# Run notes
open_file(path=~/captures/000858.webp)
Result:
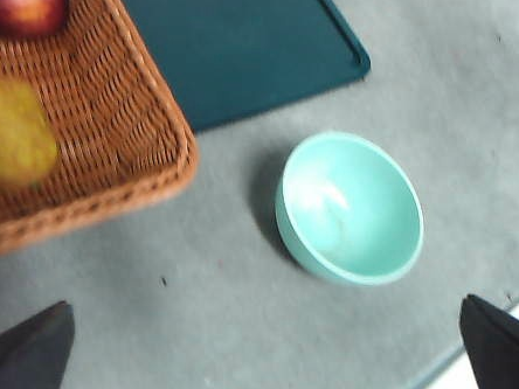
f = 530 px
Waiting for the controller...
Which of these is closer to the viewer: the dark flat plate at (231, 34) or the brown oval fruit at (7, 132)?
the brown oval fruit
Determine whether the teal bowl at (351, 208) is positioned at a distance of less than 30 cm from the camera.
nope
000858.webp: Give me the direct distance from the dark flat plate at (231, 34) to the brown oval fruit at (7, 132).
24.5 cm
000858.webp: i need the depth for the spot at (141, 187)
32.2 cm
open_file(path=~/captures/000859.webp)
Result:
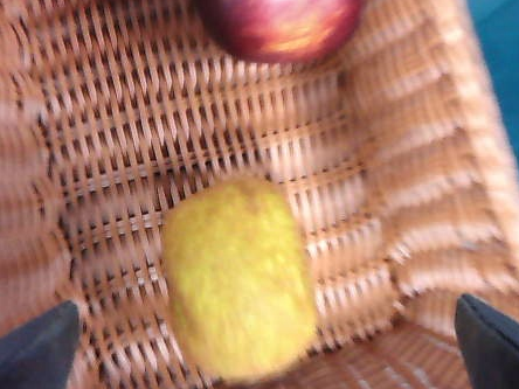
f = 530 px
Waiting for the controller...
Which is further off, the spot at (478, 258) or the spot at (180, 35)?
the spot at (180, 35)
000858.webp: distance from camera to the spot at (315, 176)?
45.4 cm
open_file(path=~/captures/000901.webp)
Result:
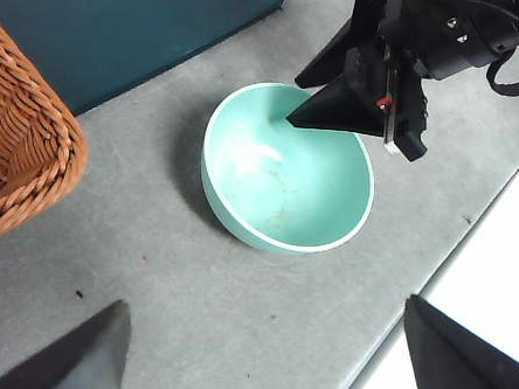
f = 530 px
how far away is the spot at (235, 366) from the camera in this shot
33.1 cm
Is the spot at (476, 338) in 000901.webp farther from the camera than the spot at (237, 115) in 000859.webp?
nope
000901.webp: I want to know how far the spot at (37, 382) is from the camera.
8.7 cm
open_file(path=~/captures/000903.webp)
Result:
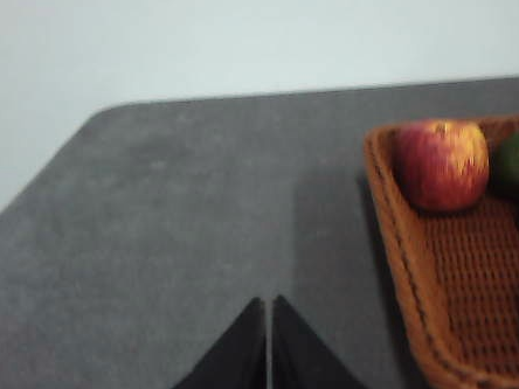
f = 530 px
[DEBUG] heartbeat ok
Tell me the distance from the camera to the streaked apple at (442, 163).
38.5 cm
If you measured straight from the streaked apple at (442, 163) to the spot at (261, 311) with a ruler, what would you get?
30.6 cm
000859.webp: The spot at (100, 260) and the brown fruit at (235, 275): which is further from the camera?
the spot at (100, 260)
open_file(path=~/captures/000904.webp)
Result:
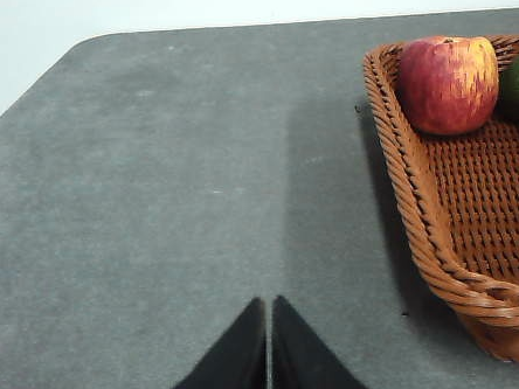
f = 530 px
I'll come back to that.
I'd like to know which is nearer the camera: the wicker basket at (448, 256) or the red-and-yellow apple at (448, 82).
the wicker basket
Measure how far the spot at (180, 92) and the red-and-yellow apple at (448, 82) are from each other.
27.6 cm
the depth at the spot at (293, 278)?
29.9 cm
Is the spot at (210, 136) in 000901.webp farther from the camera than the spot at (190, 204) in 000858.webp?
nope
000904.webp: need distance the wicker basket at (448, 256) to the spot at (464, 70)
18.8 cm
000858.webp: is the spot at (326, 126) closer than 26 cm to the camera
nope
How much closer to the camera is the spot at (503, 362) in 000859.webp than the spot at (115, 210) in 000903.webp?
39.8 cm
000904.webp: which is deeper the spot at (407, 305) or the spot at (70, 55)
the spot at (70, 55)
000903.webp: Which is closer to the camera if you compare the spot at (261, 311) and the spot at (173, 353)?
the spot at (261, 311)
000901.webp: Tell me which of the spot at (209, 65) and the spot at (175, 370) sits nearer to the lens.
the spot at (175, 370)
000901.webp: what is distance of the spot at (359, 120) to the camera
33.7 cm
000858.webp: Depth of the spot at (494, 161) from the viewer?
56.7 cm
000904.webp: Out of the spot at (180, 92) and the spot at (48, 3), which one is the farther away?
the spot at (48, 3)
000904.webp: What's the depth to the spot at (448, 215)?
31.7 cm
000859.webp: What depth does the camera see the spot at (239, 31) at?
19.7 cm
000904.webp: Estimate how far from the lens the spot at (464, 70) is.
35.3 cm
